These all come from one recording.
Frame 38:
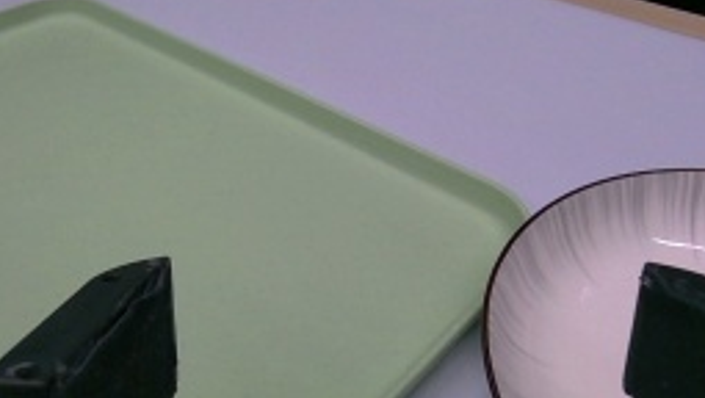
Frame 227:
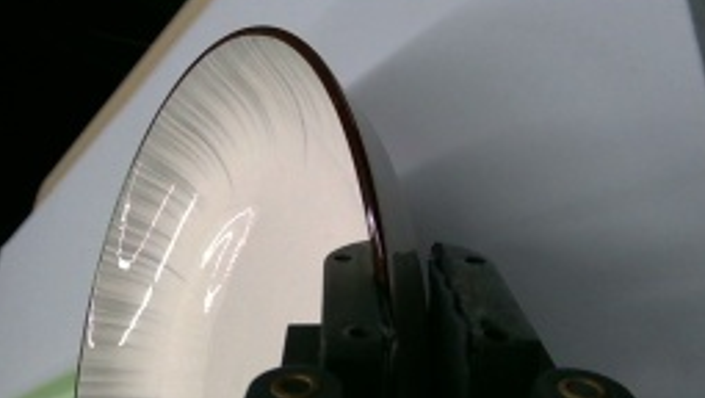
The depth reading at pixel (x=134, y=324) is 8in.
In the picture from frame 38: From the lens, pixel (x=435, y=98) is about 13in away.
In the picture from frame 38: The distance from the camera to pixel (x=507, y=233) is 10in.
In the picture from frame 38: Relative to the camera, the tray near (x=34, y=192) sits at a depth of 11in.
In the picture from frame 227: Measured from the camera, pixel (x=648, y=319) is 5in away.
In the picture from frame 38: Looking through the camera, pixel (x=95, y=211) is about 10in away.
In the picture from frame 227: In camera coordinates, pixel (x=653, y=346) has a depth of 5in.
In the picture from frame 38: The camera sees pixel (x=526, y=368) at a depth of 7in.
